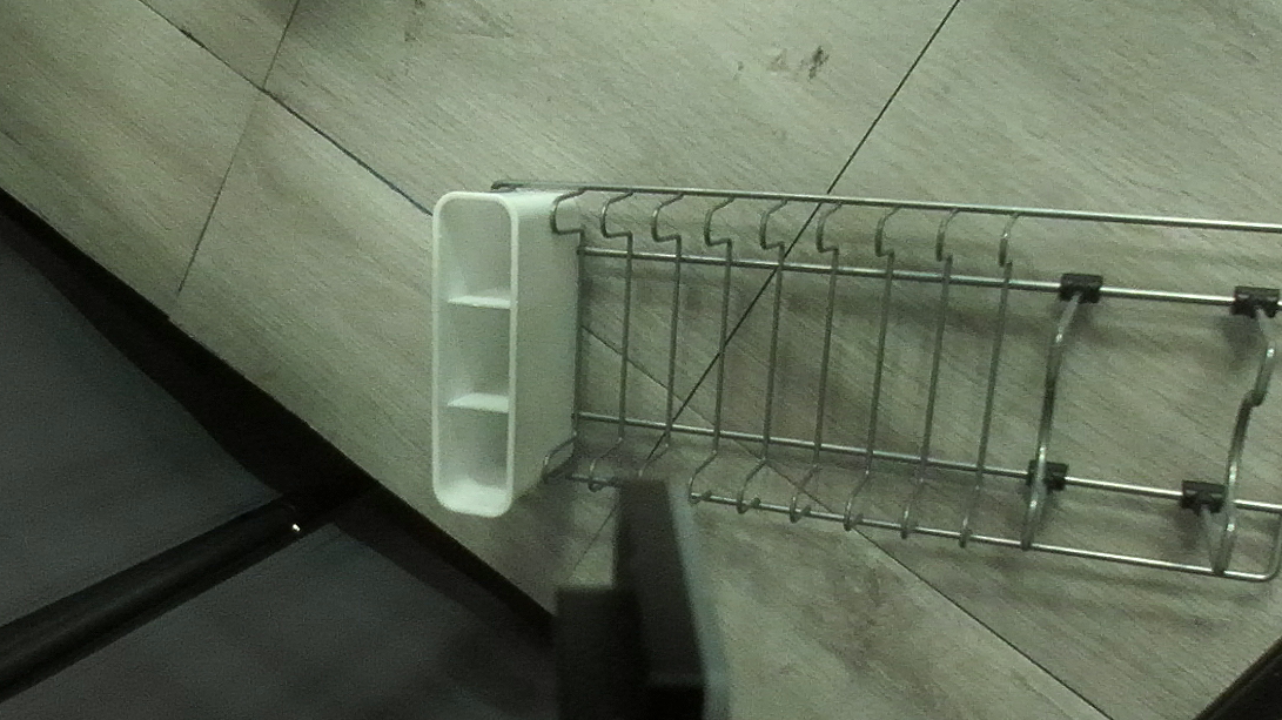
Question: distance from camera to the white compartment holder @ (504, 276)?
Answer: The white compartment holder @ (504, 276) sits about 61.5 cm away.

Question: What's the overall length of the white compartment holder @ (504, 276)?
Answer: It measures roughly 16.0 cm.

